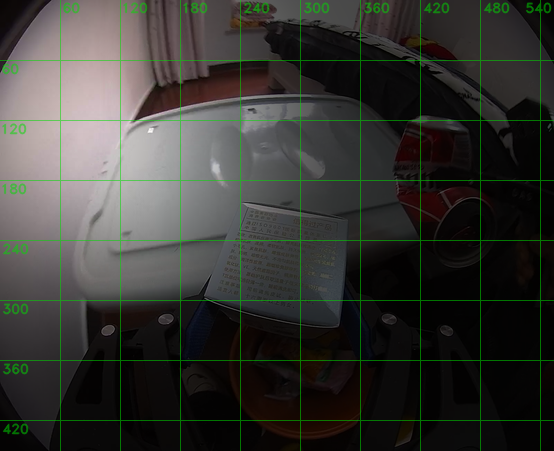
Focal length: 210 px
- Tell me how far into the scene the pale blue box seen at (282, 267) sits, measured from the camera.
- 10.4 cm
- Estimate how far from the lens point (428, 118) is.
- 14.6 cm
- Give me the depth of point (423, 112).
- 34.3 cm
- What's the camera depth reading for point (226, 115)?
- 41.3 cm
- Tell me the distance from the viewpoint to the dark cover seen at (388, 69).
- 39.2 cm
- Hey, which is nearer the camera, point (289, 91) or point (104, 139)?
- point (104, 139)
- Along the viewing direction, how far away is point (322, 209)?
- 27.6 cm
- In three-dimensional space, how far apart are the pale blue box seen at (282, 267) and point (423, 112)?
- 48.2 cm
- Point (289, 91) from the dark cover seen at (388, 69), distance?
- 84.9 cm
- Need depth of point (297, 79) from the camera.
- 96.0 cm
